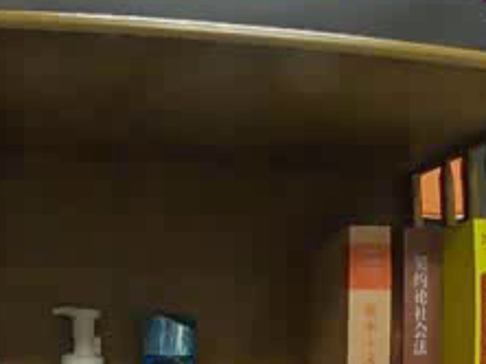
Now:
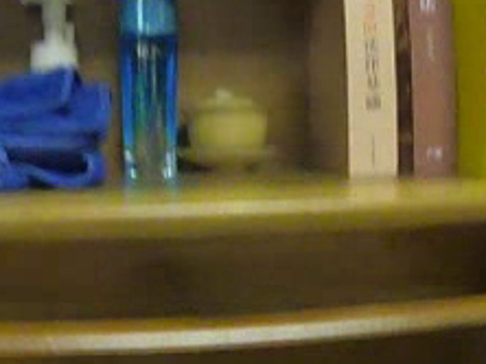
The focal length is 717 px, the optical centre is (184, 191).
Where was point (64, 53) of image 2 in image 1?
out of view
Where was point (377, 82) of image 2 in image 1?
out of view
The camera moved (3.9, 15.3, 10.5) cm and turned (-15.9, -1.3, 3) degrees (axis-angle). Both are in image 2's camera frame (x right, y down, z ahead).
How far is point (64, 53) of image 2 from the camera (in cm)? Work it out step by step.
In image 1: out of view, so can't triangulate
Depth ≈ 68.7 cm
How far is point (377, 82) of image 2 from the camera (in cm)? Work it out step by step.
In image 1: out of view, so can't triangulate
Depth ≈ 55.3 cm
